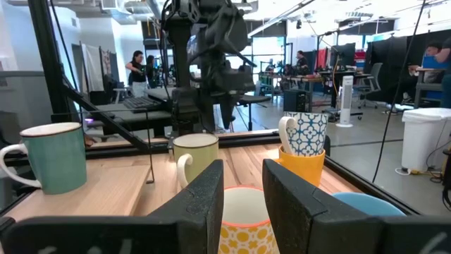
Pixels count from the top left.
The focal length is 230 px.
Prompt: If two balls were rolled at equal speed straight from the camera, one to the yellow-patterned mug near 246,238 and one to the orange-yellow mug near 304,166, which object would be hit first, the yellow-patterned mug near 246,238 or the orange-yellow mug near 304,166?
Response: The yellow-patterned mug

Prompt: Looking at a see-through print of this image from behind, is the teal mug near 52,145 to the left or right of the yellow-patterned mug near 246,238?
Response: Right

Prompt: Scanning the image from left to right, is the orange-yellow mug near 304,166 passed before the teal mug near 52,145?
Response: No

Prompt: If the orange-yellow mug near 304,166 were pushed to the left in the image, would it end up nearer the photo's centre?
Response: Yes

